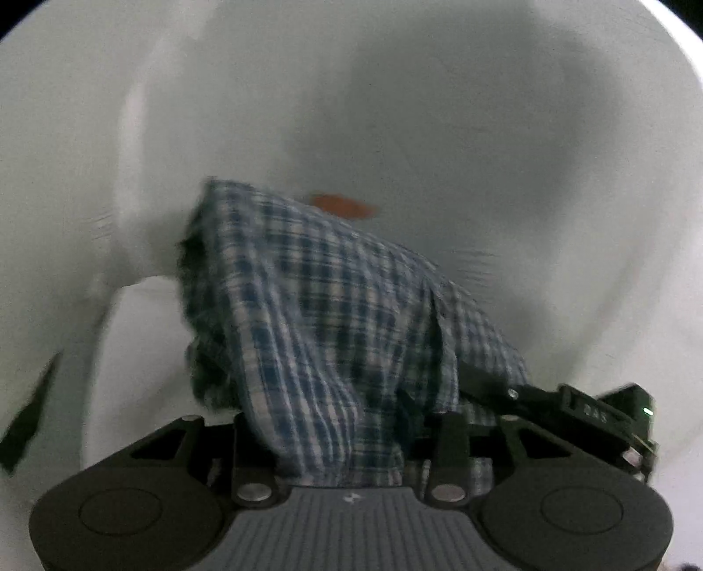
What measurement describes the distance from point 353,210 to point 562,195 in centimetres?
22.4

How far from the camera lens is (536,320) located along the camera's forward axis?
1.184ft

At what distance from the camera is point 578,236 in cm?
29.9

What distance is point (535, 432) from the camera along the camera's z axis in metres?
0.081

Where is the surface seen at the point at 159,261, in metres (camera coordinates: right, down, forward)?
(-0.251, -0.067, 0.363)

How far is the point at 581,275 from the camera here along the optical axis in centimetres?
32.2

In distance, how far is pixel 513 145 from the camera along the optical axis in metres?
0.263

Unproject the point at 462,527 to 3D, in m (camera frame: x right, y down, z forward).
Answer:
(0.019, 0.038, 0.048)

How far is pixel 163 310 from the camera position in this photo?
11.29 inches

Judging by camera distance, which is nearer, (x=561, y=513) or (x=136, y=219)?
(x=561, y=513)

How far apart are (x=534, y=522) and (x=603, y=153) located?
0.377 metres

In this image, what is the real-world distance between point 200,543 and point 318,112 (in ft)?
1.069

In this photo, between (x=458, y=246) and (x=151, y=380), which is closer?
(x=151, y=380)

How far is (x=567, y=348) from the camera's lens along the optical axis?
1.247ft

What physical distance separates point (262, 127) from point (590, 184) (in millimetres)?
350

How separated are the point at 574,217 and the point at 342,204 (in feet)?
0.834

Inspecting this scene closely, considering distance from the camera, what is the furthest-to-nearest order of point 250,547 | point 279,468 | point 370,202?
1. point 370,202
2. point 279,468
3. point 250,547

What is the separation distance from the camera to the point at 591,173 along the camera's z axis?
0.261 metres

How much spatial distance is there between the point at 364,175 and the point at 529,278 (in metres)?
0.212

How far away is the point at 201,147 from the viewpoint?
0.293 meters

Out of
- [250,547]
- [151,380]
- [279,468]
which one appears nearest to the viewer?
[250,547]

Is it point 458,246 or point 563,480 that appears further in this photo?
point 458,246

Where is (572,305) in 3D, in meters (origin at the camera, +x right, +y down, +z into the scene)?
(0.270, -0.010, 0.344)
